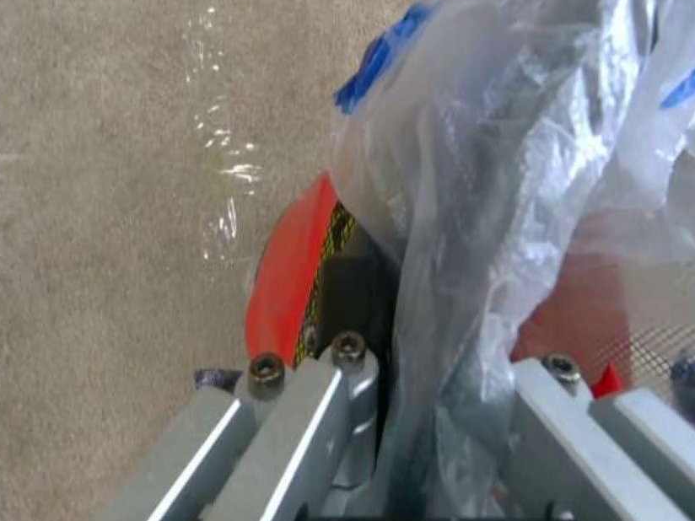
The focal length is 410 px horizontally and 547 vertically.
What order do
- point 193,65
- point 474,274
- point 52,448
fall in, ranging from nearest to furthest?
point 474,274 → point 52,448 → point 193,65

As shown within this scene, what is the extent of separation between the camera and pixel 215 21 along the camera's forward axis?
427mm

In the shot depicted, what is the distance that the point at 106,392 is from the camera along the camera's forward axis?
37.2cm

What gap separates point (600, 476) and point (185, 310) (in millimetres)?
388

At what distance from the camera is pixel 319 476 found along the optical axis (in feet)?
0.268

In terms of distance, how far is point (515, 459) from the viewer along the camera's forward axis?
8.7 centimetres

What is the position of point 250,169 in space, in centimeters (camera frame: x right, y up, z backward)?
(-10.2, 7.2, -43.1)

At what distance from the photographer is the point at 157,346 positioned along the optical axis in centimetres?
39.0

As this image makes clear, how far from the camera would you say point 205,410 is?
0.267 ft

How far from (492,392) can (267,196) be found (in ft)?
1.230

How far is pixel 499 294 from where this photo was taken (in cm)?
8.6

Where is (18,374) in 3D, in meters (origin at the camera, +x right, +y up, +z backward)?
(-0.283, -0.074, -0.349)

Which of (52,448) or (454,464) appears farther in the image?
(52,448)

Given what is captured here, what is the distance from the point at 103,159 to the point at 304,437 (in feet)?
1.276

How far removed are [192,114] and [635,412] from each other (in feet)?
1.365

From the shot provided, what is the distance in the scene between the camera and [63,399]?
1.180 feet

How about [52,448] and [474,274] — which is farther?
[52,448]
